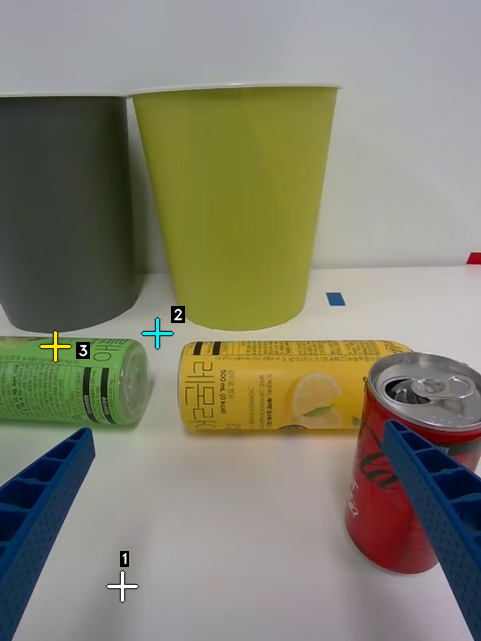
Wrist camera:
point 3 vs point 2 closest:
Point 3.
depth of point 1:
199 millimetres.
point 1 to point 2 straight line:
258 millimetres.
